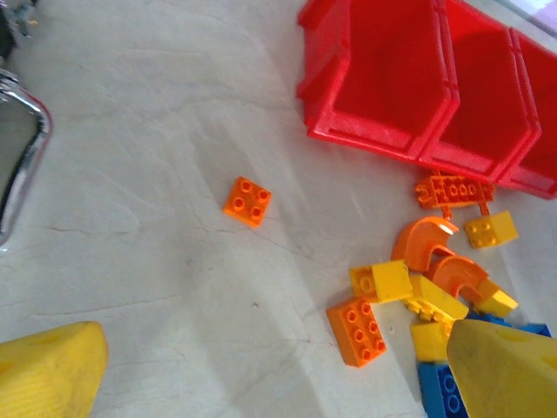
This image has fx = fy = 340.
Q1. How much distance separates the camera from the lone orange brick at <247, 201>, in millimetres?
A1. 272

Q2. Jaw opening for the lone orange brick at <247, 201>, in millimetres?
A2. 32

